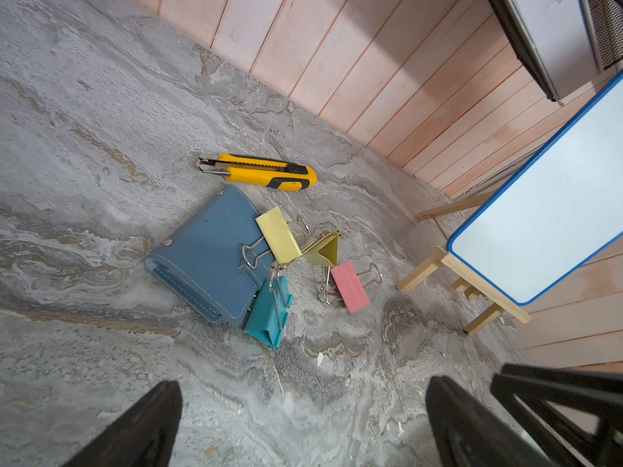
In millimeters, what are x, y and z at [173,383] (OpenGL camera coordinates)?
(-49, -50, -90)

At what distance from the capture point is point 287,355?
22.9 cm

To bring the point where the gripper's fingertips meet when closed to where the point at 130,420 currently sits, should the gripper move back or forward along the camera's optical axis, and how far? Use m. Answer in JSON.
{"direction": "back", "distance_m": 0.024}

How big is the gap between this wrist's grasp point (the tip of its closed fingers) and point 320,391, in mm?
161

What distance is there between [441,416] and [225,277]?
0.532ft

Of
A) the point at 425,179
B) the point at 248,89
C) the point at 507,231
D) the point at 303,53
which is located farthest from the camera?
the point at 425,179

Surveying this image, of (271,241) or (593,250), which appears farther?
(593,250)

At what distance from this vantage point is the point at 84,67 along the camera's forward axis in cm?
22.9

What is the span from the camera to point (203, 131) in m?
0.283

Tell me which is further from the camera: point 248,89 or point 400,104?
point 400,104

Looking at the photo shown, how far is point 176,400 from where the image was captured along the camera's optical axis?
0.092 meters

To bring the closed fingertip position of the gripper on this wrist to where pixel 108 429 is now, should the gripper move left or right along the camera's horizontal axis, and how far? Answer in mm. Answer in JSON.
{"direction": "left", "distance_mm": 51}

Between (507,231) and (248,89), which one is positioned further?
(248,89)

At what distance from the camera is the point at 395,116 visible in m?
0.545

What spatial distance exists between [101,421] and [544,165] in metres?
0.442

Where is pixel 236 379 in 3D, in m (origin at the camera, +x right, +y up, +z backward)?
(-0.057, -0.103, -0.194)

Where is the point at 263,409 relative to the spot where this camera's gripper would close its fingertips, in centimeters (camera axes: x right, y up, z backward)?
(-3.4, -7.4, -10.3)

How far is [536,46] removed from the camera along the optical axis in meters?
0.301

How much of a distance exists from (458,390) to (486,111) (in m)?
0.658

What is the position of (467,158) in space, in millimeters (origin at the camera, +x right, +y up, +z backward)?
(395, 179, -681)

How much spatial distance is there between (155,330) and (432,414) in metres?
0.172

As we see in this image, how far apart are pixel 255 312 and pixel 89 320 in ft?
0.357

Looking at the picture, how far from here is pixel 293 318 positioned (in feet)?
0.818

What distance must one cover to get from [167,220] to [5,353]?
0.382 feet

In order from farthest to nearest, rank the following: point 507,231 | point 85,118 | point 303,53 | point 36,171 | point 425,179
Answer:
point 425,179
point 303,53
point 507,231
point 85,118
point 36,171

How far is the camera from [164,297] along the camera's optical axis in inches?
7.41

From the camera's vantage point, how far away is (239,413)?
0.186m
